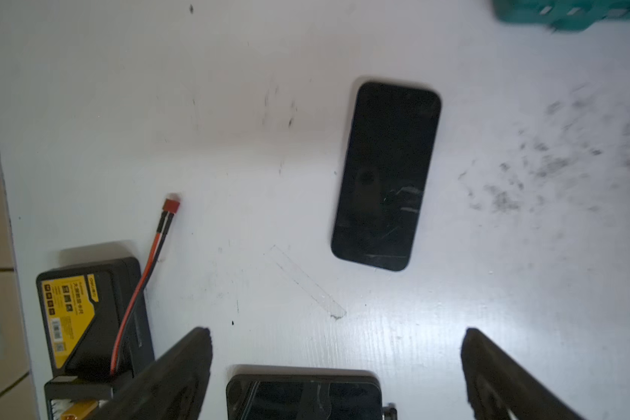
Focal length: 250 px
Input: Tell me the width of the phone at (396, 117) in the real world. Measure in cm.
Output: around 7.1 cm
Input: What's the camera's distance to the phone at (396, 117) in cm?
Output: around 21.6 cm
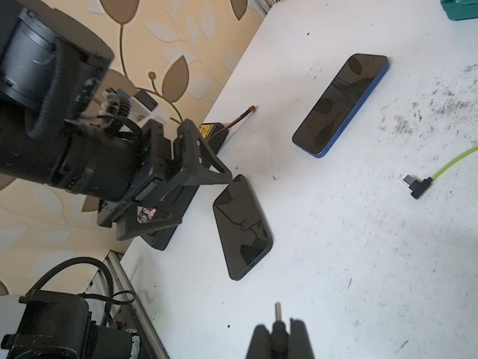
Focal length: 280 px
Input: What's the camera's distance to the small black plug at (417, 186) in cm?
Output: around 25.1 cm
